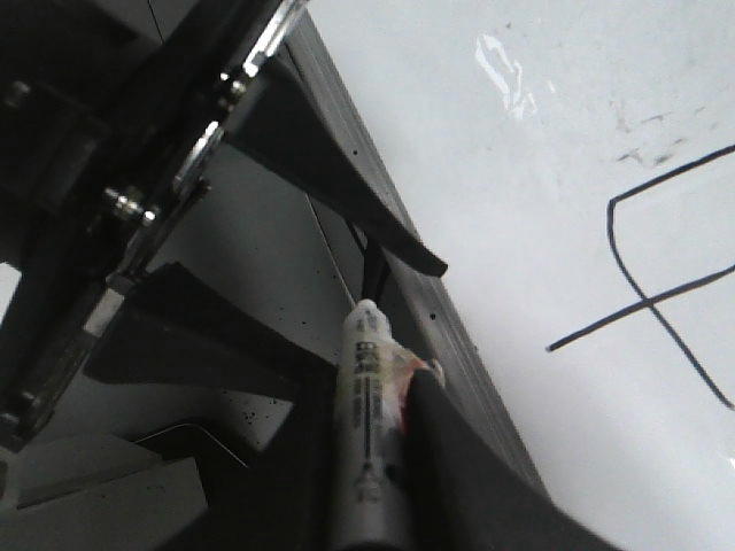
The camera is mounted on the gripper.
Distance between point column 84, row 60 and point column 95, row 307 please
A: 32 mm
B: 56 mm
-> B
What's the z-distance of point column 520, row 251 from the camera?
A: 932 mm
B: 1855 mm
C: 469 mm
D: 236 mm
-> D
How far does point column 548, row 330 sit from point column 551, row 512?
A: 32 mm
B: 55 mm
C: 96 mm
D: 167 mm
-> D
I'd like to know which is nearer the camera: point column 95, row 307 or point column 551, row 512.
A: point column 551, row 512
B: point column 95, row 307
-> A
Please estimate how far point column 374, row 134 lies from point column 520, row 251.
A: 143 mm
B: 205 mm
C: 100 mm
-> C
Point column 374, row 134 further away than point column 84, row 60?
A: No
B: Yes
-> B
